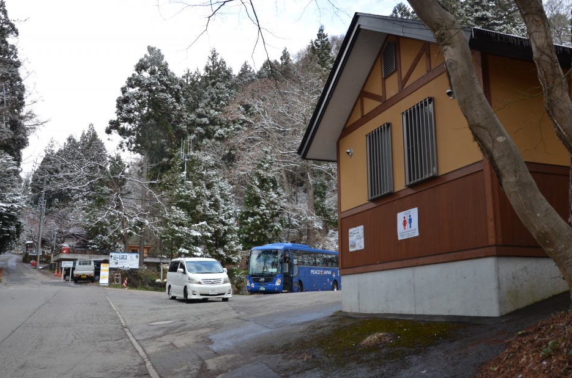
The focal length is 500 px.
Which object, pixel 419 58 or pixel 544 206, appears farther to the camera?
pixel 419 58

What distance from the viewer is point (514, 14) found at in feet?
21.4

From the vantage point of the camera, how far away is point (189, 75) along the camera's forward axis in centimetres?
6333

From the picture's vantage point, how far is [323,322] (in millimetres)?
11558

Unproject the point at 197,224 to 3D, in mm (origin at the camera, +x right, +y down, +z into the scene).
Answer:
(-7123, 2870, 40893)

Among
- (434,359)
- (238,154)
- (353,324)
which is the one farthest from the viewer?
(238,154)

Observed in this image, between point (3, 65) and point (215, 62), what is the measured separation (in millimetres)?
30375

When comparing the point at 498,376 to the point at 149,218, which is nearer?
the point at 498,376

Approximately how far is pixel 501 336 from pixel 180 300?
1848 cm

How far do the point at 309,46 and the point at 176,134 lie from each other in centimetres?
2048

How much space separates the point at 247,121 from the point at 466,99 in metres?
38.0

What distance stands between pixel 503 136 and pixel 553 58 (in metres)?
1.13

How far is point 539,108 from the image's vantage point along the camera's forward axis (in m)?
9.58

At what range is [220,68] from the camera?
63039 millimetres

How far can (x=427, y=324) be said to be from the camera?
8746 millimetres

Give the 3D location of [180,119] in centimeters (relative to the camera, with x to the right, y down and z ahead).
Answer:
(-1154, -765, 5559)

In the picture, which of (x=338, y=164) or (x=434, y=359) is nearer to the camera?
(x=434, y=359)

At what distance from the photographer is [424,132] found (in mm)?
10519

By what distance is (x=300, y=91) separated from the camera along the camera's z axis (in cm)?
3051

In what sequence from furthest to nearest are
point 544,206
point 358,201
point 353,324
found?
point 358,201
point 353,324
point 544,206

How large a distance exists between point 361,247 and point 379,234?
83cm

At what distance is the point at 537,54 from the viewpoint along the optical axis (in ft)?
17.0

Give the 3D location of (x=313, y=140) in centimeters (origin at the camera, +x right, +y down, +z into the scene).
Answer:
(80, -142, 1464)
